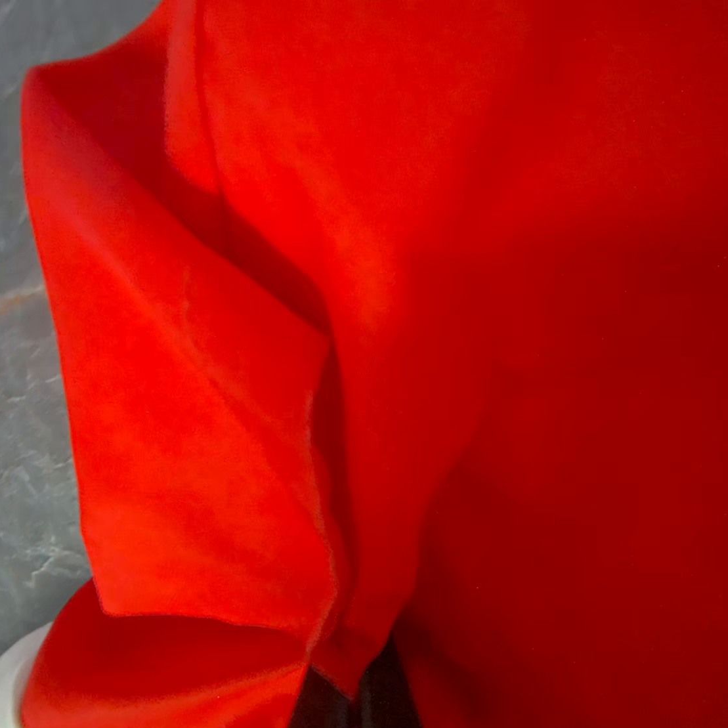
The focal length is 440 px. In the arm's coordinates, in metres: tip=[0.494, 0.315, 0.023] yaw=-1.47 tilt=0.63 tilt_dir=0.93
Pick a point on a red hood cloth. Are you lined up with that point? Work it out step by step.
Red hood cloth: at (604, 255)
Spot straight below the gripper: (361, 614)
Offset right in the picture: about 0.046 m
Offset up in the picture: about 0.070 m
Picture right, in the arm's axes = (cos(yaw), sin(yaw)) = (cos(-1.47), sin(-1.47)) = (0.101, -0.995)
Picture up, in the arm's axes = (-sin(yaw), cos(yaw)) = (0.995, 0.101)
Move = offset right * picture right + offset up * picture up = 0.046 * (0.101, -0.995) + 0.070 * (0.995, 0.101) = (0.074, -0.039) m
Goal = tip + move = (0.494, 0.315) + (0.074, -0.039) = (0.568, 0.276) m
Length of the move = sqrt(0.074^2 + (-0.039)^2) = 0.084 m
Lined up (within 0.02 m)? 0.084 >= 0.02, so no
